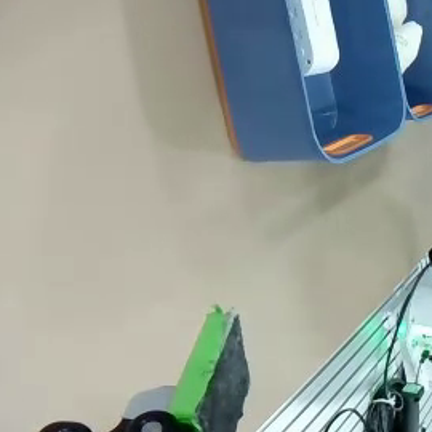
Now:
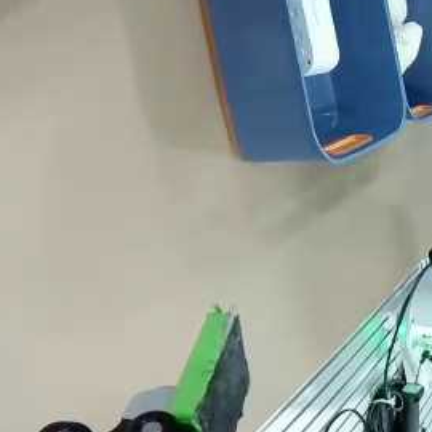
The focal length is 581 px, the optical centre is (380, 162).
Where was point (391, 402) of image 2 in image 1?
[391, 402]
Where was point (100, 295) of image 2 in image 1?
[99, 295]
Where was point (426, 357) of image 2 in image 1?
[426, 357]
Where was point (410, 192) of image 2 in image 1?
[410, 192]
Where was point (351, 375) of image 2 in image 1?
[350, 375]
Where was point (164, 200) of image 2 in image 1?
[163, 200]
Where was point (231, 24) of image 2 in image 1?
[231, 24]
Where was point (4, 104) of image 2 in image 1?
[3, 104]
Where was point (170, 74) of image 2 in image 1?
[170, 74]
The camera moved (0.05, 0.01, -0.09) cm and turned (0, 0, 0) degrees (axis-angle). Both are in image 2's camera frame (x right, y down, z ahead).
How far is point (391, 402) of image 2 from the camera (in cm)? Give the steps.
Match in image 1: (391, 402)
Lens distortion: too large to triangulate
Depth by eye ≈ 98.4 cm
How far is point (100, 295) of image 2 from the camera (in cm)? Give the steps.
Match in image 1: (99, 295)
Lens distortion: too large to triangulate
Depth by eye ≈ 37.5 cm
